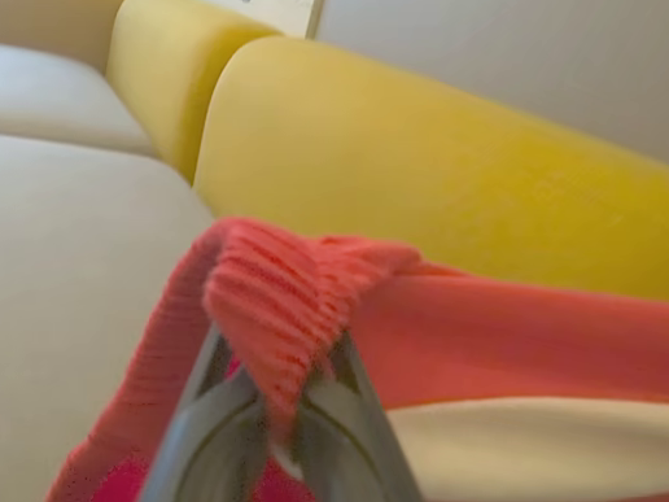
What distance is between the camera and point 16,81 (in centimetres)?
167.3

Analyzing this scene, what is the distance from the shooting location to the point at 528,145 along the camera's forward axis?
0.701 meters

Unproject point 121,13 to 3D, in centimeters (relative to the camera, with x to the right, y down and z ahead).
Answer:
(-77.2, -86.6, 222.9)

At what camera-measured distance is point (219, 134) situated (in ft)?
4.289

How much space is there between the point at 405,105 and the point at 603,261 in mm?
392

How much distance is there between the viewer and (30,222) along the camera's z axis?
87.5 centimetres

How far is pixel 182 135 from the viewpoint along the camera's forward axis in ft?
4.897

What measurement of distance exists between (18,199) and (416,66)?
0.796 meters

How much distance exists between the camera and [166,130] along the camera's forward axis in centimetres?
157.5

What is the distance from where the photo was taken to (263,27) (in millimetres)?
1504

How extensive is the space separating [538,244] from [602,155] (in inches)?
5.46

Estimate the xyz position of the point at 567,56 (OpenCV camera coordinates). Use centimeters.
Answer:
(34.9, -29.3, 97.9)

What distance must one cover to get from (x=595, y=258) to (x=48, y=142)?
1.211 meters

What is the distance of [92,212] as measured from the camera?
3.212ft

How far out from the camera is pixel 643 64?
0.871 metres

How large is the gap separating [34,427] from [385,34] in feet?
3.755

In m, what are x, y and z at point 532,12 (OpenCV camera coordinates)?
(0.318, -0.386, 1.046)

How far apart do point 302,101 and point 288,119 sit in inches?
1.53
